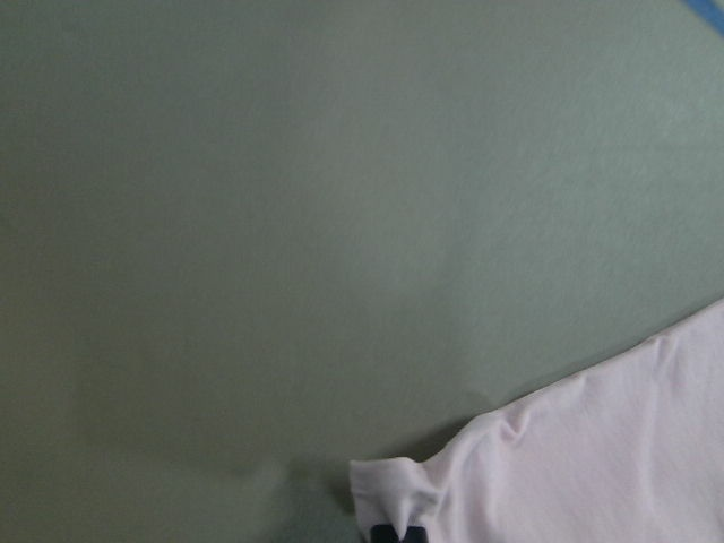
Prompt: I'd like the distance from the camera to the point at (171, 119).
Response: 17.5 centimeters

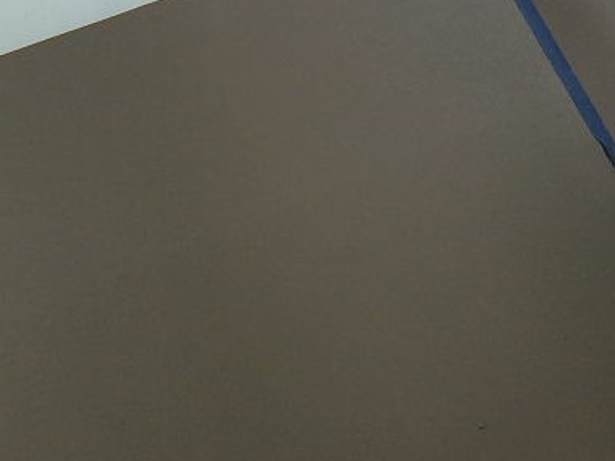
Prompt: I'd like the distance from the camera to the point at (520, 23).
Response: 47.6 centimeters

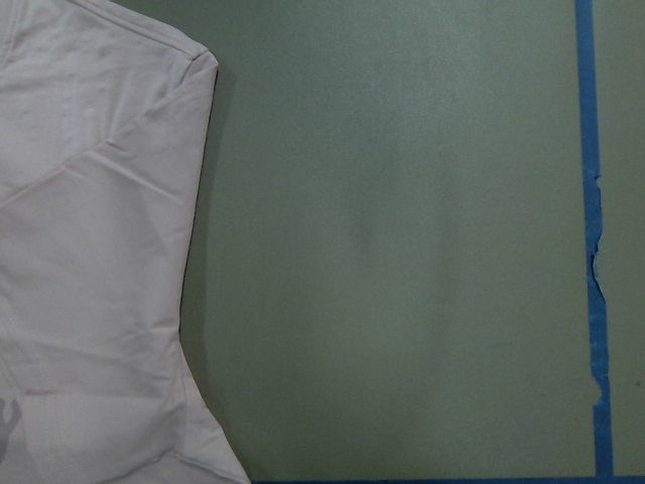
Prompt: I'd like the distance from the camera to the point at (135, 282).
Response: 28.0 centimeters

